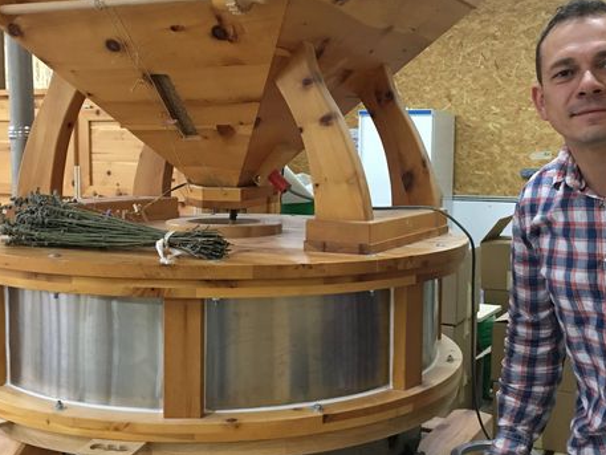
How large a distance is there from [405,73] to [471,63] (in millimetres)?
636

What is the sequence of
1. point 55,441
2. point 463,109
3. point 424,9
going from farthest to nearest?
point 463,109
point 424,9
point 55,441

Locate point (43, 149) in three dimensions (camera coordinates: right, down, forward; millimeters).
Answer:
(-726, -219, 2156)

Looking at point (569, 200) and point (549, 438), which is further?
point (549, 438)

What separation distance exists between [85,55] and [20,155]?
127 cm

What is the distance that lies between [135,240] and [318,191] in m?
0.43

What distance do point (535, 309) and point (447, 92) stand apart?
535 cm

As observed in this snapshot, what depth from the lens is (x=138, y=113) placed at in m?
1.98

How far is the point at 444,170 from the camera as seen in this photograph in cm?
668

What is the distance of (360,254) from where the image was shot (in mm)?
1681

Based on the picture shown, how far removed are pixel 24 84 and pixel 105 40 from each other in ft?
4.40

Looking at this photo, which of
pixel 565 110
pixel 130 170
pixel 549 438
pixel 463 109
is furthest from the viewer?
pixel 463 109

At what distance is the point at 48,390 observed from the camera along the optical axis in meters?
1.75

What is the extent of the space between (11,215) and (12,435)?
635mm

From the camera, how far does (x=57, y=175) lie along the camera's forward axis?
2179 mm

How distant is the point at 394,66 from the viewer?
7.77 ft

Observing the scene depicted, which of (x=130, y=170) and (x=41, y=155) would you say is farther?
(x=130, y=170)

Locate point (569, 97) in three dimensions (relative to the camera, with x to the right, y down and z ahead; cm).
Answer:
(50, -25, 141)

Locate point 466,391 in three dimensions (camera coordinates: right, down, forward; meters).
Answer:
(0.79, 0.80, 3.62)

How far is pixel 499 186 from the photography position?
6613 millimetres

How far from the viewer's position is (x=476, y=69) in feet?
21.6

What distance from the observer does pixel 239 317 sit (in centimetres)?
161

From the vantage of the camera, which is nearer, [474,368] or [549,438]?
[474,368]
